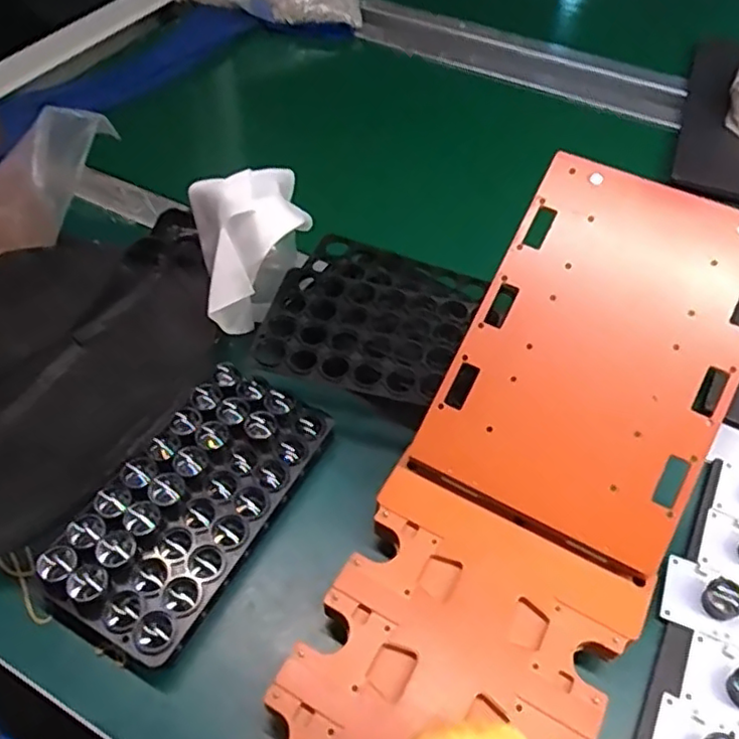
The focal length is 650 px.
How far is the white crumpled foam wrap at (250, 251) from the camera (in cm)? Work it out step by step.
Edges: (247, 168), (247, 333)
True span ≈ 12.8 cm
Apparent span = 333 - 168 = 165 px
Depth = focal length · true span / apparent span = 650 · 12.8 / 165 = 50.4 cm
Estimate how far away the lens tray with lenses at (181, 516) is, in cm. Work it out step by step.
Edges: (268, 384), (83, 636)
True span ≈ 20.8 cm
Apparent span = √((268 - 83)² + (636 - 384)²) = 313 px
Depth = focal length · true span / apparent span = 650 · 20.8 / 313 = 43.2 cm
